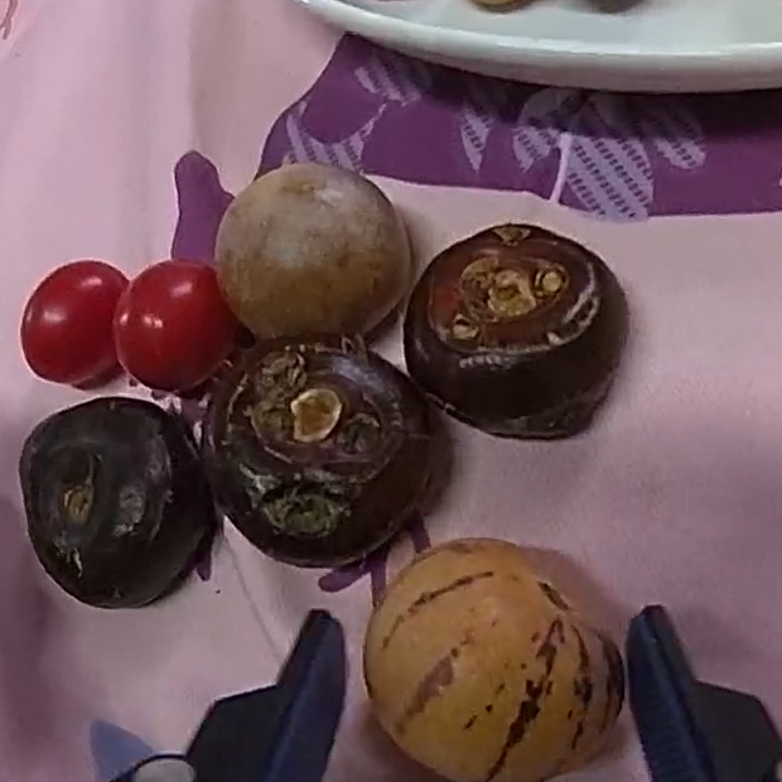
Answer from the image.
distance from camera to the tan fruit at x=495, y=688 - 10.1 cm
the chestnut at x=515, y=317 real width - 4.1 cm
grip width for the tan fruit at x=495, y=688 - 3.9 cm
nearer of the white plate and the chestnut at x=515, y=317 - The chestnut
